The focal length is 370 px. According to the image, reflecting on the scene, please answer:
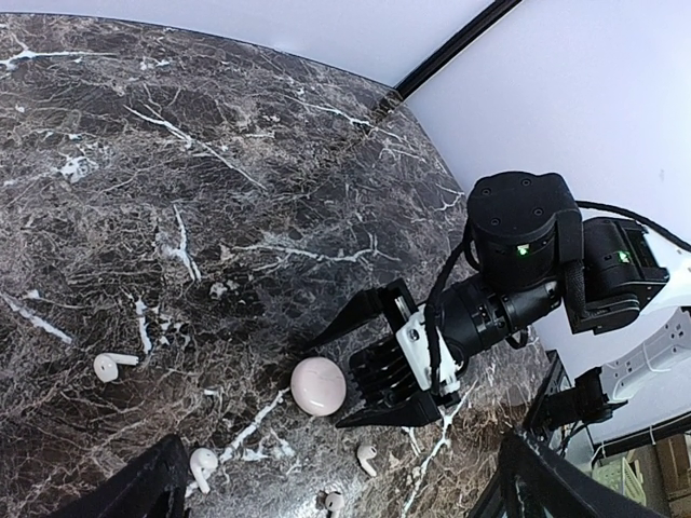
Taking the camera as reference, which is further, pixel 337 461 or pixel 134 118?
pixel 134 118

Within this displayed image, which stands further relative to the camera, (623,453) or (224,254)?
(623,453)

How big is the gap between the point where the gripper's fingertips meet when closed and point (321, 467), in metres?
0.207

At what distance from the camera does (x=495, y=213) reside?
20.7 centimetres

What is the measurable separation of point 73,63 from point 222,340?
319mm

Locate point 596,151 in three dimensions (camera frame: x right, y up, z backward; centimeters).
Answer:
(53.0, 22.2, -60.5)

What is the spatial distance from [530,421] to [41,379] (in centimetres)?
61.7

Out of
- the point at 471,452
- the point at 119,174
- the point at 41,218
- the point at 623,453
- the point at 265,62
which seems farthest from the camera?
the point at 623,453

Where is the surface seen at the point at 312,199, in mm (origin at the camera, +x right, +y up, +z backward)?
(-27, 69, -413)

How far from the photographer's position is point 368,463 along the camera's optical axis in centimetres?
28.8

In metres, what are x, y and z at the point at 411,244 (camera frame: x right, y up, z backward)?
(0.105, 0.022, -0.507)

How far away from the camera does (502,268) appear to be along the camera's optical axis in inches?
8.52

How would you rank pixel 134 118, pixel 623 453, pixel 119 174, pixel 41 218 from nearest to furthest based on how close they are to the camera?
pixel 41 218 → pixel 119 174 → pixel 134 118 → pixel 623 453

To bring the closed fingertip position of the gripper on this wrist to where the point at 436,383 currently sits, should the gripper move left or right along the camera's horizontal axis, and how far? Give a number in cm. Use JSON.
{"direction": "right", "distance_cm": 5.3}

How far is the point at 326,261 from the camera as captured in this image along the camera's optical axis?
381 mm

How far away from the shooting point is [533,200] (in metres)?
0.200

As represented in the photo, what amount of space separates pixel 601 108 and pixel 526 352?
1.699ft

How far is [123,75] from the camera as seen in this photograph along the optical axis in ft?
1.022

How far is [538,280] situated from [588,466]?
2.395 ft

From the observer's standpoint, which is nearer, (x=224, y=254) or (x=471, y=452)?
(x=224, y=254)

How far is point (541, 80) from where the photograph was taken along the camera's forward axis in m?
0.653

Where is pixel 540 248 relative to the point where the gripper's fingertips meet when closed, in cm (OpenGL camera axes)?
(11.9, 6.1, -10.5)

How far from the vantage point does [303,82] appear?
53.4 cm

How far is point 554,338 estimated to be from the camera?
737mm

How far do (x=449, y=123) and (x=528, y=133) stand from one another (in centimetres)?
19.6

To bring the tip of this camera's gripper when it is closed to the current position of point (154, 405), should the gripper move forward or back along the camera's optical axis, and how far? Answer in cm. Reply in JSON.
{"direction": "forward", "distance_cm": 12.0}

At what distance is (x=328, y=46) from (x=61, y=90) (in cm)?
49.9
